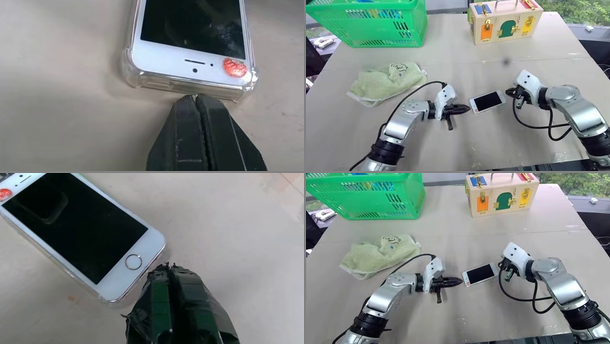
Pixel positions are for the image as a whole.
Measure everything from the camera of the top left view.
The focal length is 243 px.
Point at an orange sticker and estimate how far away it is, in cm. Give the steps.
Location: (235, 67)
Edge pixels: (223, 65), (246, 72)
Size in pixels = √((246 − 223)² + (72 − 65)²) = 24 px
Physical size ≈ 1.1 cm
Distance from the camera = focal length × physical size / size in pixels = 243 × 1.1 / 24 = 11.1 cm
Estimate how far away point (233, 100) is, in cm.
11.1
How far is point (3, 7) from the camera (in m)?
0.11
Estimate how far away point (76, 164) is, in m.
0.08
